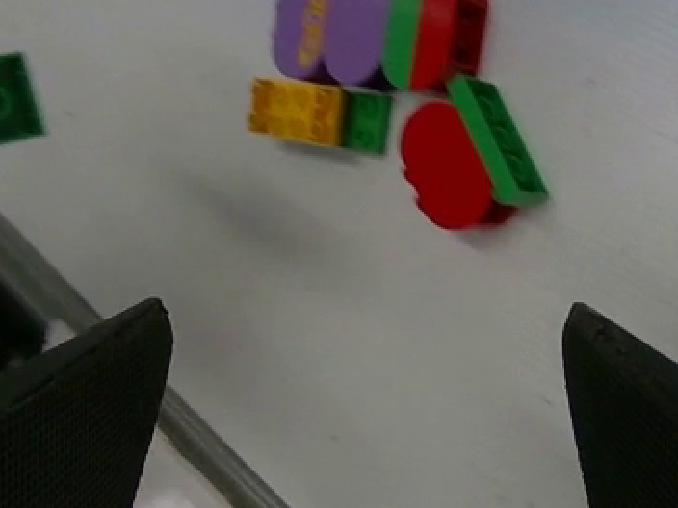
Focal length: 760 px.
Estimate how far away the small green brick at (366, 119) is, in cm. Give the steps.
True size: about 3.1 cm
Edge pixels: (363, 150), (370, 93)
Size in the image = sqrt((370 - 363)^2 + (150 - 93)^2) = 57 px
Distance = focal length * true size / size in the image = 760 * 3.1 / 57 = 41.3 cm
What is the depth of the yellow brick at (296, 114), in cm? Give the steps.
True size: about 3.0 cm
Edge pixels: (293, 139), (300, 84)
Size in the image = sqrt((300 - 293)^2 + (139 - 84)^2) = 55 px
Distance = focal length * true size / size in the image = 760 * 3.0 / 55 = 41.5 cm
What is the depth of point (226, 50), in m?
0.483
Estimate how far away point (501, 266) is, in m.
0.371
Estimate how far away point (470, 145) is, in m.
0.345
